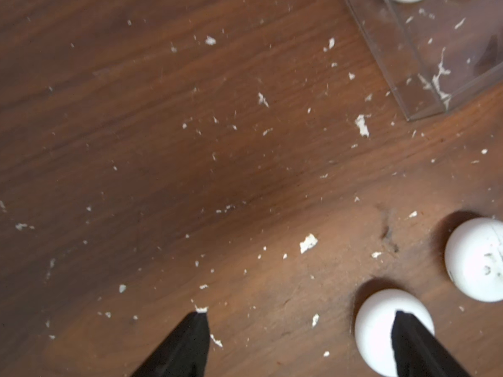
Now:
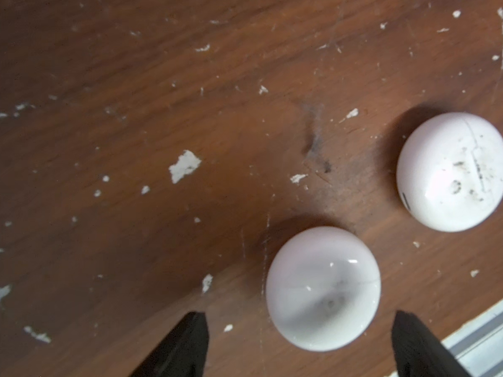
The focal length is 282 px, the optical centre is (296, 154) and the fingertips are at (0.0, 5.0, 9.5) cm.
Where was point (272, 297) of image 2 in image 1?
[359, 334]
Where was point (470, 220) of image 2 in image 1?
[501, 295]
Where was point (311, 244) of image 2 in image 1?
[385, 300]
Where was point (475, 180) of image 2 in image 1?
[501, 266]
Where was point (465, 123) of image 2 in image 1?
[491, 227]
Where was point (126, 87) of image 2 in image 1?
[281, 197]
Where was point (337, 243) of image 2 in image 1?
[403, 301]
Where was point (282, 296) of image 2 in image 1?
[366, 335]
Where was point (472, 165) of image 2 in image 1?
[497, 256]
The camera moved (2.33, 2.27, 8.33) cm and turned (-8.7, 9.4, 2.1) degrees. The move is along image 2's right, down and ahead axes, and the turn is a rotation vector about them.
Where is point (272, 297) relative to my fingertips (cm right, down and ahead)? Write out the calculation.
In image 1: (359, 334)
Lens distortion: small
Corrected for the turn = (359, 334) rotated by (8.7, -9.4, -2.1) degrees = (314, 274)
Shift in x = 314 - 272 = 42 px
Pixels from centre = 314 - 296 = 18 px
Depth = (focal length * move right - pixels from centre * move ahead) / shift = (282 * 2.33 - 18 * 8.33) / 42 = (657.06 - 149.94) / 42 = 507.12 / 42 = 12.1 cm
Right of the camera: about -1.0 cm
Down from the camera: about 5.7 cm
From the fingertips = (right, down, depth) - fingertips = (-1.0, 5.7, 12.1) - (0.0, 5.0, 9.5) = (-1.0, 0.7, 2.6) cm
Between the fingers? no
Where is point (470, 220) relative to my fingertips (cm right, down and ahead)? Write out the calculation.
In image 1: (501, 295)
Lens distortion: small
Corrected for the turn = (501, 295) rotated by (8.7, -9.4, -2.1) degrees = (432, 229)
Shift in x = 432 - 470 = -38 px
Pixels from centre = 432 - 296 = 136 px
Depth = (focal length * move right - pixels from centre * move ahead) / shift = (282 * 2.33 - 136 * 8.33) / (-38) = (657.06 - 1132.88) / (-38) = -475.82 / (-38) = 12.5 cm
Right of the camera: about 7.8 cm
Down from the camera: about 2.7 cm
From the fingertips = (right, down, depth) - fingertips = (7.8, 2.7, 12.5) - (0.0, 5.0, 9.5) = (7.8, -2.3, 3.0) cm
Between the fingers? no
